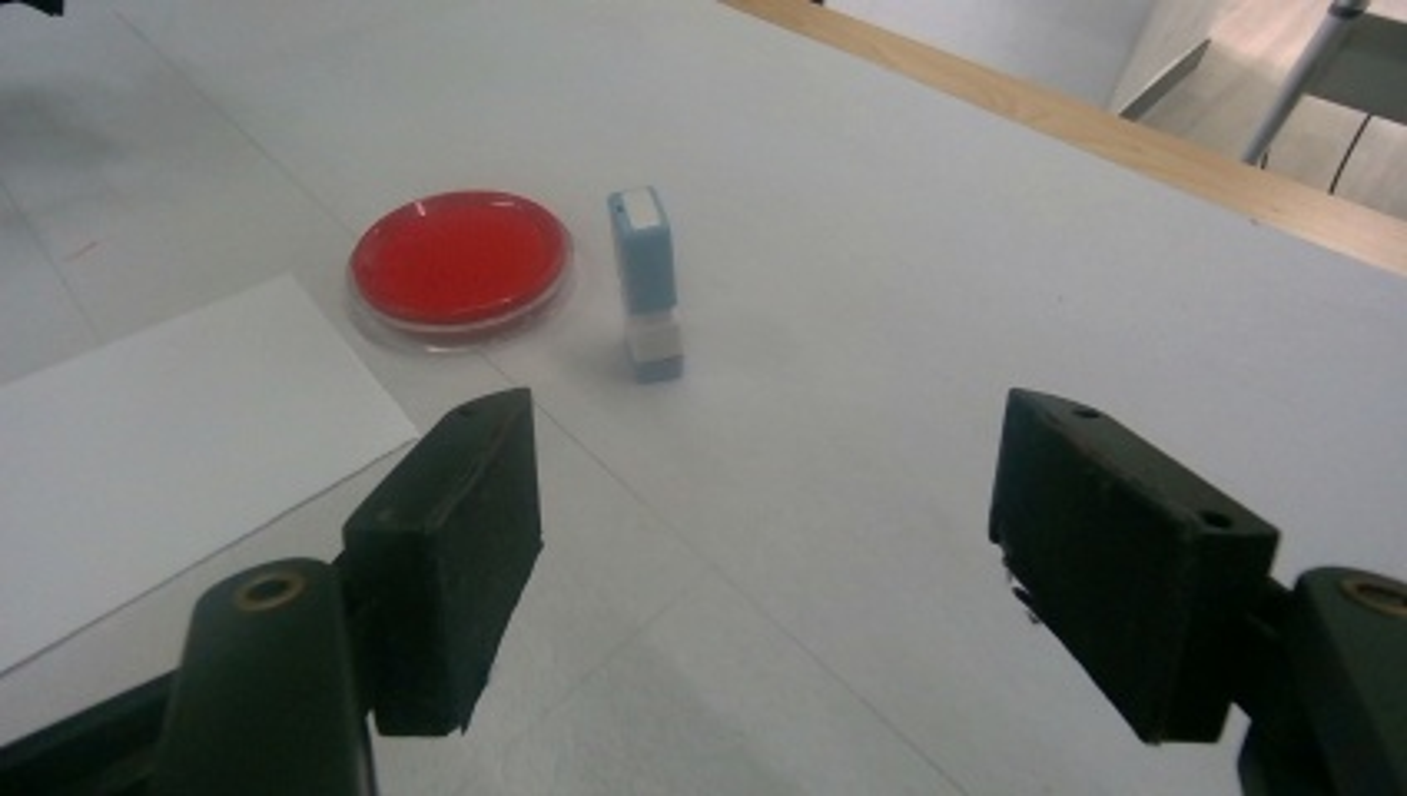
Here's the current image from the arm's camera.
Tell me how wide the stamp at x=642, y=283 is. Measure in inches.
0.6in.
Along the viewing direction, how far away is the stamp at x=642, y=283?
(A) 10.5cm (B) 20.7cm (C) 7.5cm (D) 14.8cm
B
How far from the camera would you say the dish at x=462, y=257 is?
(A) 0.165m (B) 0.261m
B
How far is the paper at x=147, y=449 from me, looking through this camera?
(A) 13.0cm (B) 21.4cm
B
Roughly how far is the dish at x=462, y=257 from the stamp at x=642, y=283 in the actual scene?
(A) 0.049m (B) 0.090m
B
